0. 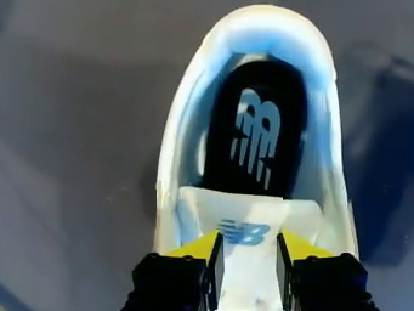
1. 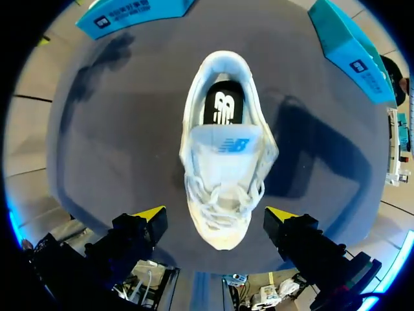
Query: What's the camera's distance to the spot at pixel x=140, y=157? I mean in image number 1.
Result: Depth: 23.1 cm.
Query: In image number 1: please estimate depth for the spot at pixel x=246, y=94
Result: Roughly 14.2 cm.
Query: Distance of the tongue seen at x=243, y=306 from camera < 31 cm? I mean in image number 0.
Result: Yep.
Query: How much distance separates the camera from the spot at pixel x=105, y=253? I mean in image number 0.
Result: Close to 22.2 cm.
